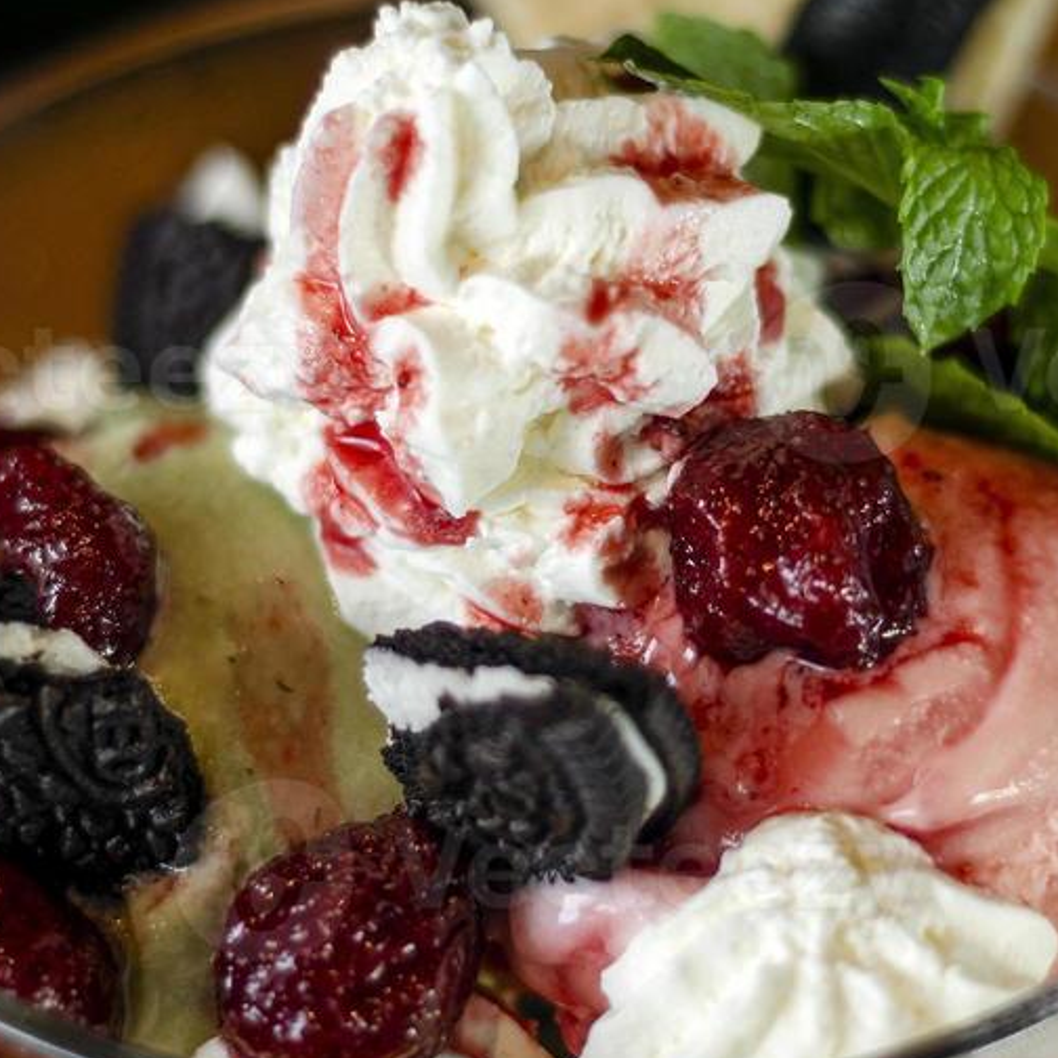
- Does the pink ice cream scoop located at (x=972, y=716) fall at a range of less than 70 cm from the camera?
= Yes.
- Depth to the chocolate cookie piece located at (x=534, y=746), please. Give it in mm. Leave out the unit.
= 258
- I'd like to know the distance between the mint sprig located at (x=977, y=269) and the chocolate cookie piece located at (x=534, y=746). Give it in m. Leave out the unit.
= 0.061
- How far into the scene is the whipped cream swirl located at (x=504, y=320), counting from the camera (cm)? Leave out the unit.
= 27.8
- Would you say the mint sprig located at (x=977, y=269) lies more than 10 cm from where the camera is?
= Yes.
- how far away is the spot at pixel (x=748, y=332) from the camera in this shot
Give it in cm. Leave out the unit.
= 29.1
